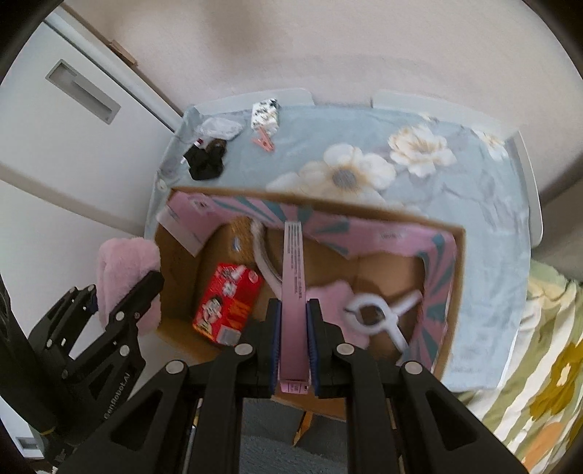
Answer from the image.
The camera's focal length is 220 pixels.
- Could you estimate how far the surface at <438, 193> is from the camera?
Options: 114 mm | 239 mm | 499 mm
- 239 mm
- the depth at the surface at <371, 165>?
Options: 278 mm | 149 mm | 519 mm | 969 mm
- 278 mm
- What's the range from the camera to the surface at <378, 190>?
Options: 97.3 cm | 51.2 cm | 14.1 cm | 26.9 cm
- 26.9 cm
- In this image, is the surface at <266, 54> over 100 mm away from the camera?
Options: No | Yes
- Yes
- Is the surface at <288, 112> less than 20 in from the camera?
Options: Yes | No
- Yes
